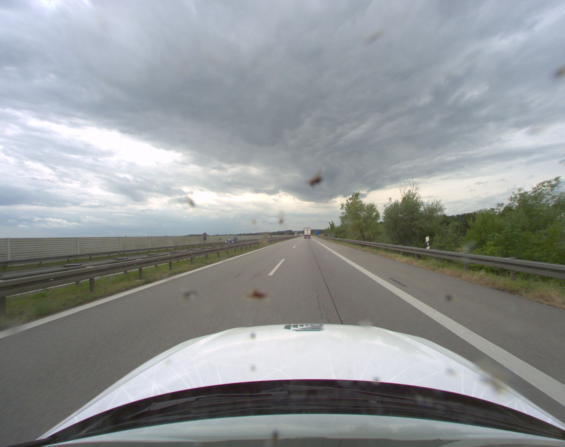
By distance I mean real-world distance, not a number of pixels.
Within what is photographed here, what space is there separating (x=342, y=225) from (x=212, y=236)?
28553 mm

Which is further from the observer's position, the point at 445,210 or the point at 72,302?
the point at 445,210

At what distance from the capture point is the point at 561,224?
32.9ft

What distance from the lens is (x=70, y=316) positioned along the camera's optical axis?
4985 mm

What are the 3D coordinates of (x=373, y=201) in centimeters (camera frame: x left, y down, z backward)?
(-1434, -336, -3689)

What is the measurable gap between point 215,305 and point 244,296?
79cm

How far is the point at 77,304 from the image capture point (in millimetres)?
5888

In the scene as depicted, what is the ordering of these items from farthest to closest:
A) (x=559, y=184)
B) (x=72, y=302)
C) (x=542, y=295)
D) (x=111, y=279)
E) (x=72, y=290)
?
1. (x=559, y=184)
2. (x=111, y=279)
3. (x=72, y=290)
4. (x=72, y=302)
5. (x=542, y=295)

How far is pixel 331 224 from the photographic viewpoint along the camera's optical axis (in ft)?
244

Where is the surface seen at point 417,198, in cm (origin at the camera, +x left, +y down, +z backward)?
(-1230, -229, -2116)

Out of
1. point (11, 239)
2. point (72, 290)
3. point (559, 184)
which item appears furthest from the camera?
point (11, 239)

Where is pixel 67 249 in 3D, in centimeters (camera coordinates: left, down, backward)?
(1845, 229, -2243)

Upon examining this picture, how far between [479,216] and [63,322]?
18758 millimetres

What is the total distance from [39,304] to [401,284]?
29.8 ft

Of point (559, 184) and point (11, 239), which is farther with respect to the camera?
point (11, 239)

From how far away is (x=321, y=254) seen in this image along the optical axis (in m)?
17.5

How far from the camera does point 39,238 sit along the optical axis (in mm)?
20302

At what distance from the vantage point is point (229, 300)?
5689 mm

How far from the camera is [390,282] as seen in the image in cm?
688

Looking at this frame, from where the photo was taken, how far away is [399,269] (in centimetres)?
935

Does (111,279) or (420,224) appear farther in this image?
(420,224)

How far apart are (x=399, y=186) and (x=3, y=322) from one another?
24.5m

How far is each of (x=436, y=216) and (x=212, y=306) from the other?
20.7 metres
